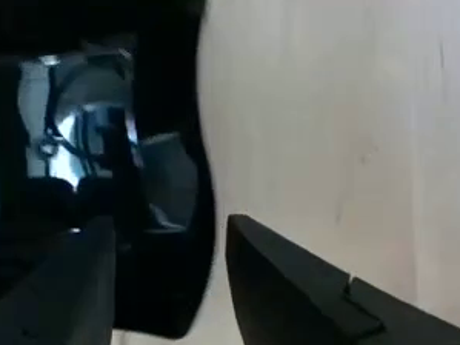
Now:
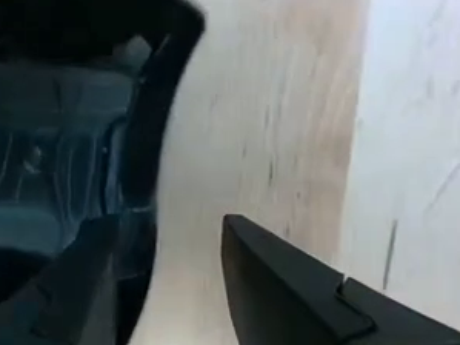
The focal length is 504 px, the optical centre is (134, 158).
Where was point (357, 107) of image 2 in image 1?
out of view
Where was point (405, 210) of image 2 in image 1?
out of view
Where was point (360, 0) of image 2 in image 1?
out of view
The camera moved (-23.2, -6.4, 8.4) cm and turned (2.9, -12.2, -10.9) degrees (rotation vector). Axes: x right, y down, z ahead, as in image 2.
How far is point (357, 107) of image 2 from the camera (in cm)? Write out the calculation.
In image 1: out of view, so can't triangulate
Estimated depth ≈ 12.1 cm
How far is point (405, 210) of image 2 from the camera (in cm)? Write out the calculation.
In image 1: out of view, so can't triangulate
Estimated depth ≈ 11.7 cm
